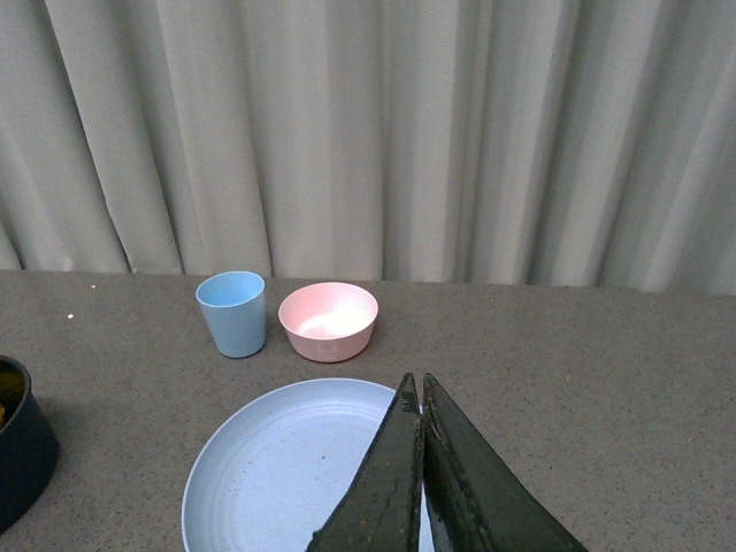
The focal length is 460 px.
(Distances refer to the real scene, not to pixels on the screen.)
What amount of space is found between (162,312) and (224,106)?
0.944 feet

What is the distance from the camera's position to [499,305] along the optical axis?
642mm

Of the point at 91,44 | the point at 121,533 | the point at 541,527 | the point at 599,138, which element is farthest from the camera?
the point at 599,138

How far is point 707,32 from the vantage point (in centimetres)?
52.3

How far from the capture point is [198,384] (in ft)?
1.67

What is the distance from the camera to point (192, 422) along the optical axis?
0.46 metres

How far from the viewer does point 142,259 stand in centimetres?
70.5

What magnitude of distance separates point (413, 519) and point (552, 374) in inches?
19.69

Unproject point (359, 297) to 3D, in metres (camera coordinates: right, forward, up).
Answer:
(-0.012, 0.589, -0.020)

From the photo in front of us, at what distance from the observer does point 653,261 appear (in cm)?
65.1

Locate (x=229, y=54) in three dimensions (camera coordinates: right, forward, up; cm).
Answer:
(-16.6, 54.1, 27.0)

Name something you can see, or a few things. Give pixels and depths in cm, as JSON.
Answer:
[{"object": "blue plate", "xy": [288, 461], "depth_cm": 41.0}]

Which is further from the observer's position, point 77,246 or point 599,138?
point 77,246

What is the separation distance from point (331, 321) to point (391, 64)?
1.098 ft

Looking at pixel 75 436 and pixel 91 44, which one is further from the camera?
pixel 91 44

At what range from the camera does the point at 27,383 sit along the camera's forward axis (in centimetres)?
38.7

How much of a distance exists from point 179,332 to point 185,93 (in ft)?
0.98

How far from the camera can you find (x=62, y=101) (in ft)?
1.93
